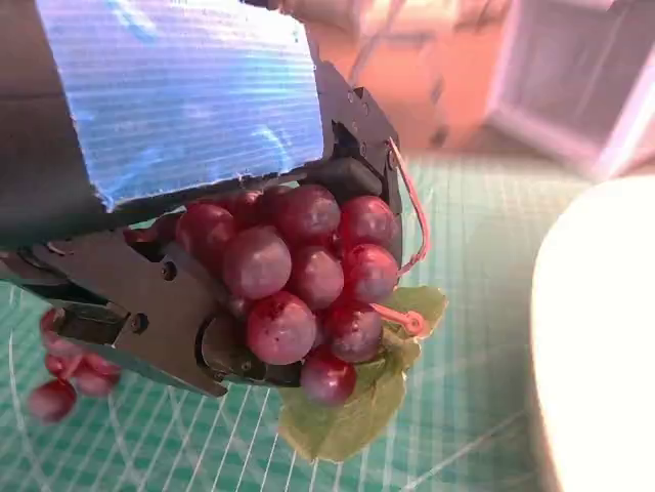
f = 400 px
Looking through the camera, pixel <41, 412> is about 17.6 centimeters away.
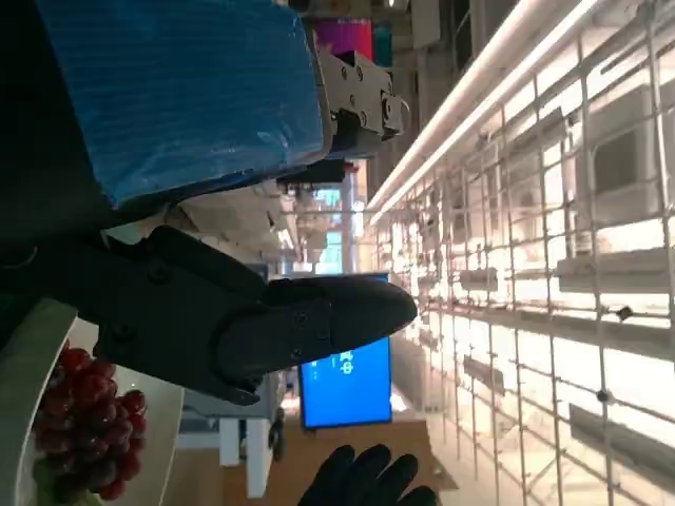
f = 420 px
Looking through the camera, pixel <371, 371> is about 161.6 centimeters away.
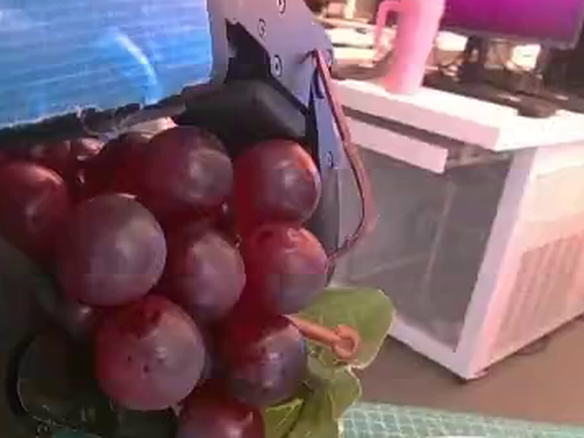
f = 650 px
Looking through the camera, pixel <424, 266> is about 196.6 centimeters away.
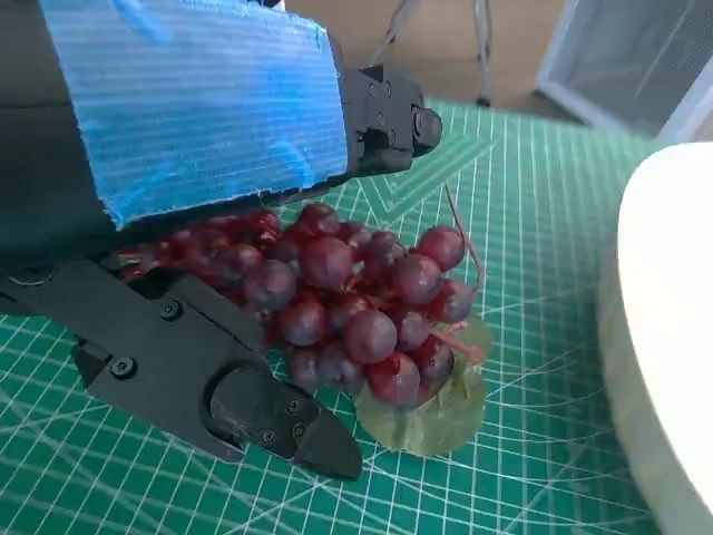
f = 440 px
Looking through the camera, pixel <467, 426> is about 17.0 centimeters away.
